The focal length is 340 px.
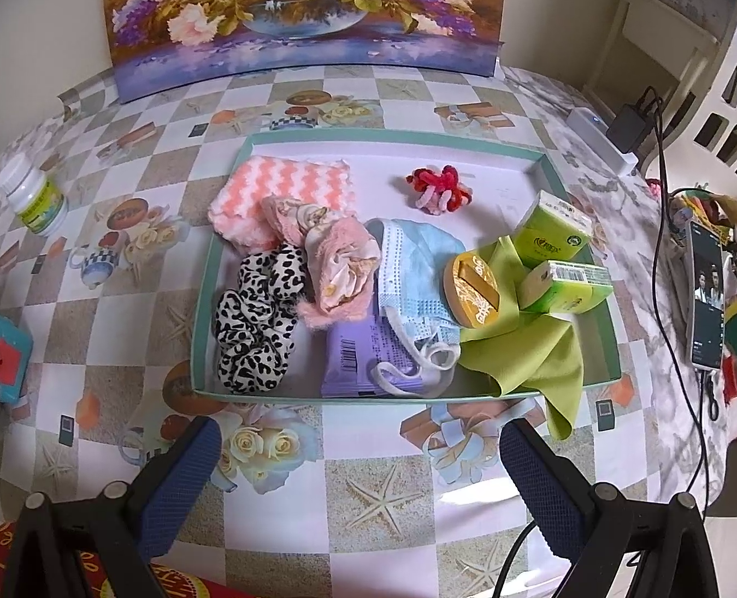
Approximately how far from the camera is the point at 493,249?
0.258 meters

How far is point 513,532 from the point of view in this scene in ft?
0.554

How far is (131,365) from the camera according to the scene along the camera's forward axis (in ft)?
0.667

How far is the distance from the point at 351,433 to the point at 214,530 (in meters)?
0.113

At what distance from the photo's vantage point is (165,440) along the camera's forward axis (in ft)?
0.601

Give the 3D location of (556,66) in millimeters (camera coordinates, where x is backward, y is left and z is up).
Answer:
(-459, -366, 457)

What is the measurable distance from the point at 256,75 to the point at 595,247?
48.0cm

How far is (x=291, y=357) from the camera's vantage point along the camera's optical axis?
0.693 feet

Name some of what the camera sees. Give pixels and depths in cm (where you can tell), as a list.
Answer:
- phone (707, 297)
- green cloth (532, 346): 18.8 cm
- shallow green-rimmed tray (395, 139): 28.9 cm
- leopard scrunchie (256, 318): 19.8 cm
- blue face mask (414, 269): 21.6 cm
- red hair tie (436, 190)

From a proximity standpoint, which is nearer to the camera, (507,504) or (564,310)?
(507,504)

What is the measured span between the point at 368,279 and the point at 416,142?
0.578 feet

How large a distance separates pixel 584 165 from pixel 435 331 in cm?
32.9

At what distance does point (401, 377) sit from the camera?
194 millimetres

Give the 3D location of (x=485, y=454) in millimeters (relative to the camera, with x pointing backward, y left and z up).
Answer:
(-194, -78, -101)

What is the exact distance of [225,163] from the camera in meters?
0.295

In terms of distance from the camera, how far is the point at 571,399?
17.5cm

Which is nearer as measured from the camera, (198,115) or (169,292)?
(169,292)

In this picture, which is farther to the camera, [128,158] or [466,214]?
[128,158]
